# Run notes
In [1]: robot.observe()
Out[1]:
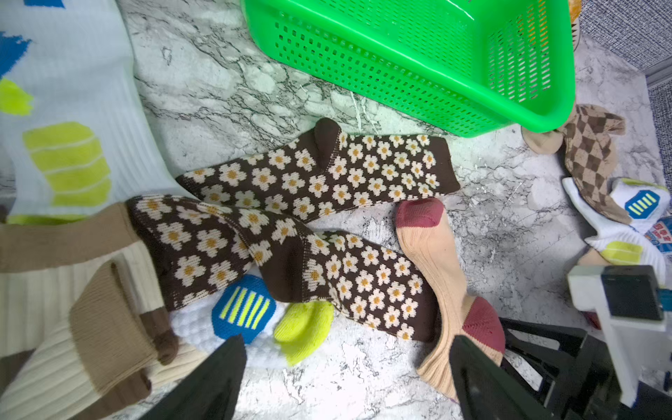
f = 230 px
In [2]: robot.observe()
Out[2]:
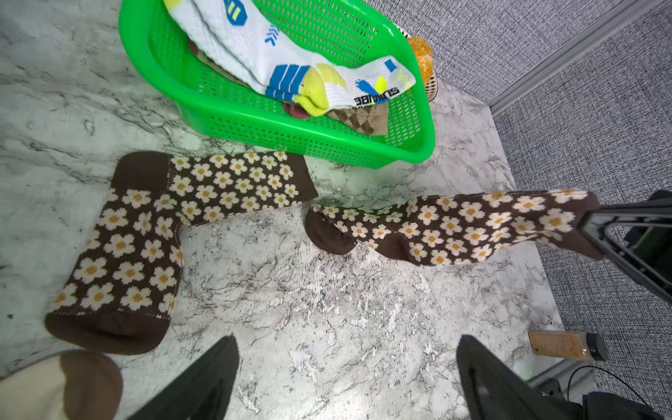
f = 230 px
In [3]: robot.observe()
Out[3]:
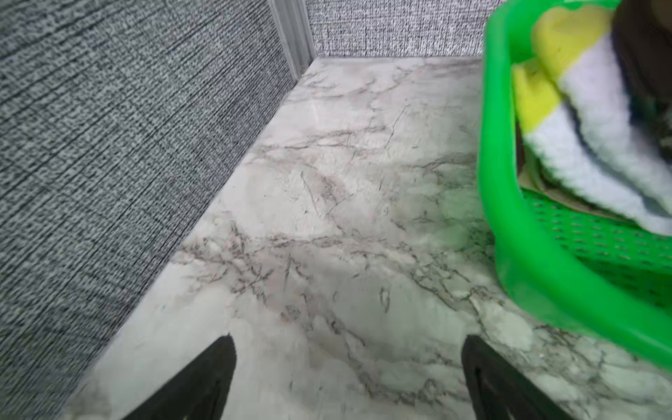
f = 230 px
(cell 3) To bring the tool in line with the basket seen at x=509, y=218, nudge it right.
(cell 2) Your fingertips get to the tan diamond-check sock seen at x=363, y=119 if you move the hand 4 cm to the right, 4 cm up and 38 cm forward.
